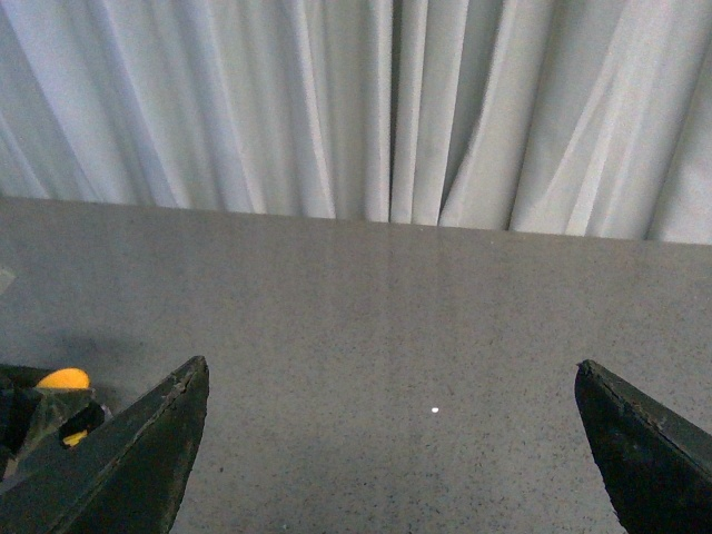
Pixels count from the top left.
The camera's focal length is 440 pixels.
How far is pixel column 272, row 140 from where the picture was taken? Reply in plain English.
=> 26 in from the camera.
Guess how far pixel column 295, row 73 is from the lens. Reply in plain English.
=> Roughly 22 in.
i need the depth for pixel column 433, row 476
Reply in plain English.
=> I'd estimate 13 in.
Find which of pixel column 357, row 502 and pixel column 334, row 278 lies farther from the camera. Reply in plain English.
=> That's pixel column 334, row 278.
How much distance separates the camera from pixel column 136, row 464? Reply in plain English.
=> Depth: 3 in.
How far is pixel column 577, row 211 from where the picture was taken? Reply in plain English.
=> Pixel column 577, row 211 sits about 23 in away.
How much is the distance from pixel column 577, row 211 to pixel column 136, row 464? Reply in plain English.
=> Close to 24 in.
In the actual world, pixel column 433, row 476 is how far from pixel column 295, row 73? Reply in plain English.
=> It's about 19 in.
